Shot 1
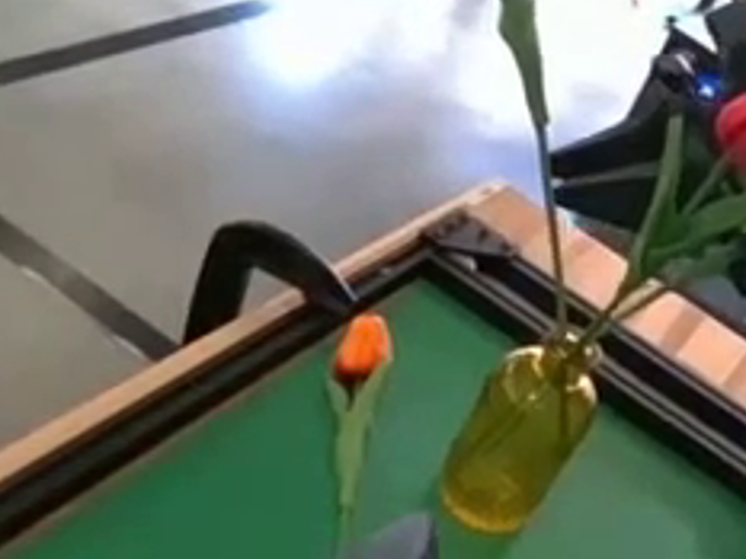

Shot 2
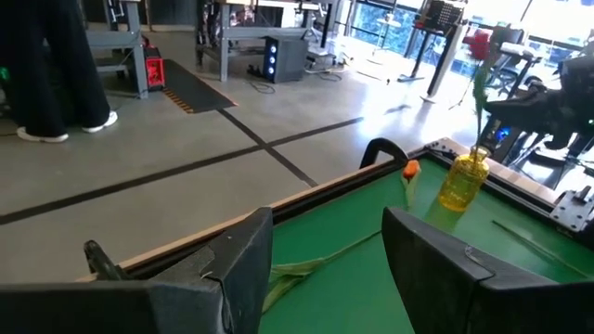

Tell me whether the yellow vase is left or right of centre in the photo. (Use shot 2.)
right
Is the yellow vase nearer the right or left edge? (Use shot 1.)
right
